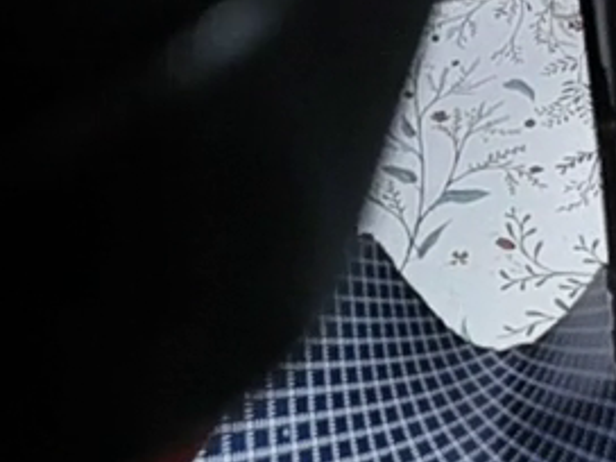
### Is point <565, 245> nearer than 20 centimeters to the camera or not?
no

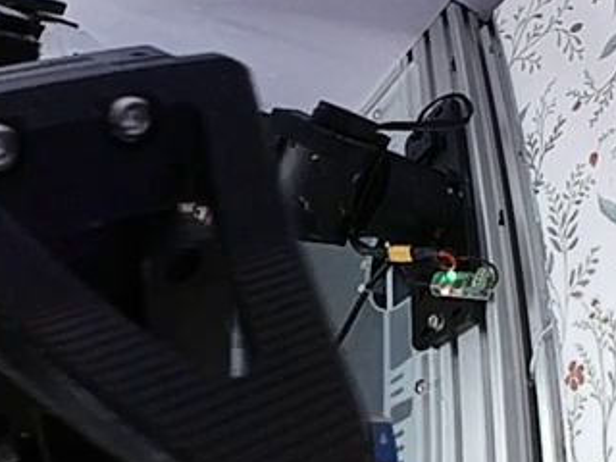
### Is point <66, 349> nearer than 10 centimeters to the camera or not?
yes

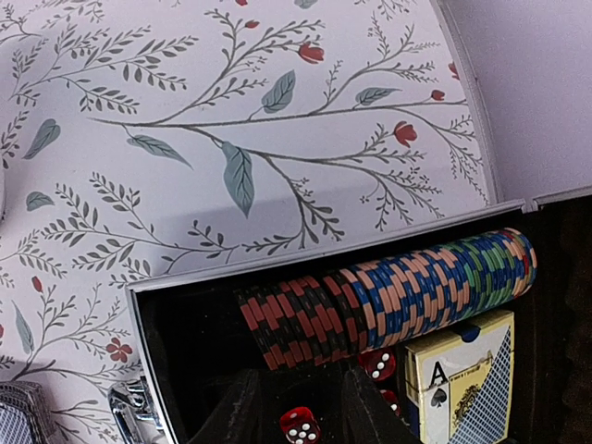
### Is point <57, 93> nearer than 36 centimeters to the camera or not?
yes

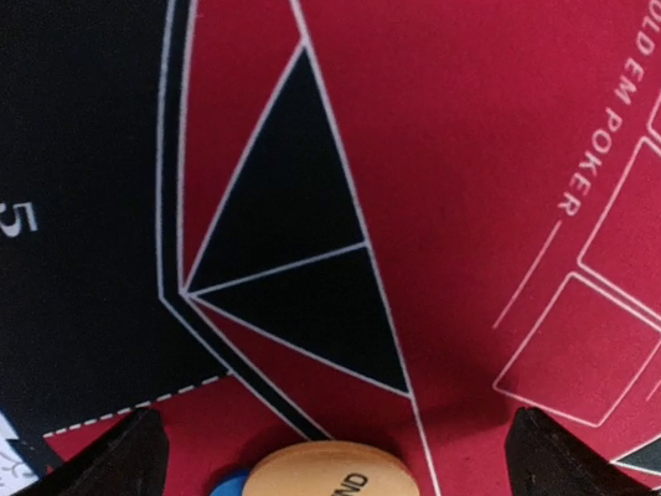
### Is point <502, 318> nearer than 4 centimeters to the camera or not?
no

